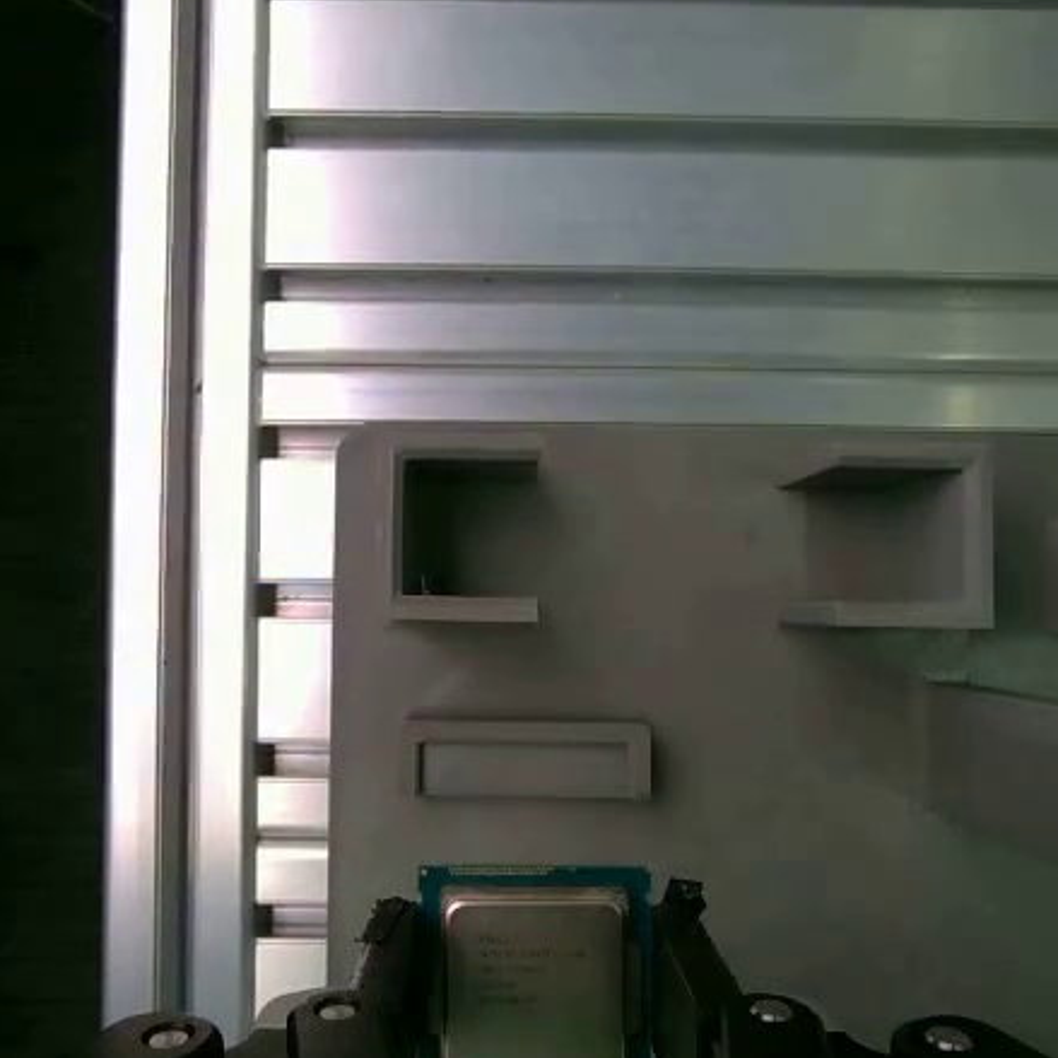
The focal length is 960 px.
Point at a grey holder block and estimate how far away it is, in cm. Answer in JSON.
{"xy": [900, 514], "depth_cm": 22.6}
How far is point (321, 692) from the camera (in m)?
0.24
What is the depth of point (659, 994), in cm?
13.4
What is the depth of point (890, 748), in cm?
23.4
